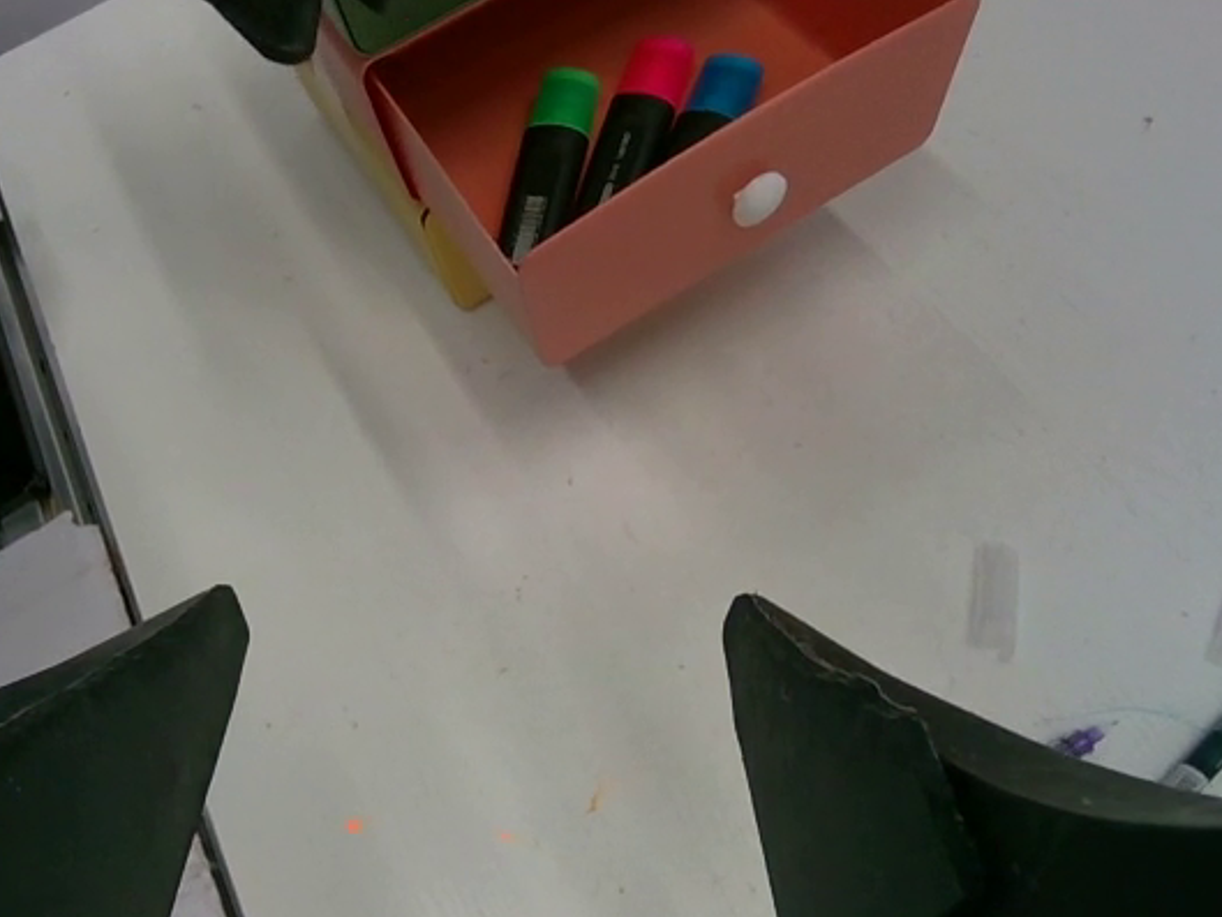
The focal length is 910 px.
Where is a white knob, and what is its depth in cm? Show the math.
Position in the image: (763, 195)
Edge pixels: (735, 219), (784, 180)
Span in pixels = √((784 − 735)² + (219 − 180)²) = 63 px
Real span ≈ 2.1 cm
Distance from the camera = focal length × real span ÷ span in pixels = 910 × 2.1 ÷ 63 = 30.3 cm
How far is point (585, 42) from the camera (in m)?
0.397
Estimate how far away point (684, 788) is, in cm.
33.9
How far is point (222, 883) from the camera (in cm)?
35.7
